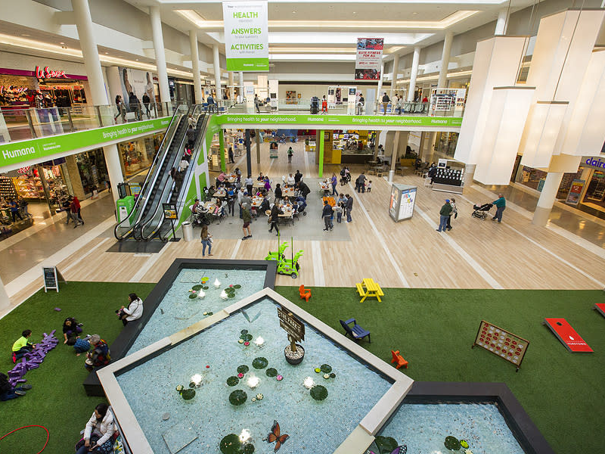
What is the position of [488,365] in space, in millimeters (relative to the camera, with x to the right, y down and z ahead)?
(3869, 2872, 6668)

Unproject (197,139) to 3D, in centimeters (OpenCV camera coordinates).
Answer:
(-524, -432, 1545)

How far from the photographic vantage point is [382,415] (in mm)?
5118

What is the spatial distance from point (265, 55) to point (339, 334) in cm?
1088

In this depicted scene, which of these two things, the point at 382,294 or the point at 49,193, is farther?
the point at 49,193

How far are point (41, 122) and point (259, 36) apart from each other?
7.82 meters

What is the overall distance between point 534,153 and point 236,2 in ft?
39.4

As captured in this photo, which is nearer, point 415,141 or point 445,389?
point 445,389

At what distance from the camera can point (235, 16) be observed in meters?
11.8

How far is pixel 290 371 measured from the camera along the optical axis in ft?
20.2

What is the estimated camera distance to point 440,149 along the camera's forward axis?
29.7 metres

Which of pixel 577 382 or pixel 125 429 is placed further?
pixel 577 382

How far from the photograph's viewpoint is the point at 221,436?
504 cm

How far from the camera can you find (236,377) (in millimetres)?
5984

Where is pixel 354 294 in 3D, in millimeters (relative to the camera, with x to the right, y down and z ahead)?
(1421, 1871, 8741)

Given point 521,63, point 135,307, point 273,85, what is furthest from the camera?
point 273,85

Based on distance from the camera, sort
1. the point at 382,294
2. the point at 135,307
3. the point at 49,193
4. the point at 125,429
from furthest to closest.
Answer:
the point at 49,193
the point at 382,294
the point at 135,307
the point at 125,429

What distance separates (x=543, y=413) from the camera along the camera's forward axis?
5.72 metres

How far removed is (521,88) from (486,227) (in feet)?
38.2

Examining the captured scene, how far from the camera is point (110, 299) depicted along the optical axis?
328 inches

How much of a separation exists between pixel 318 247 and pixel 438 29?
61.0ft

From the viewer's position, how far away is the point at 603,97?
3998 mm

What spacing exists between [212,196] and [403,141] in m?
15.7
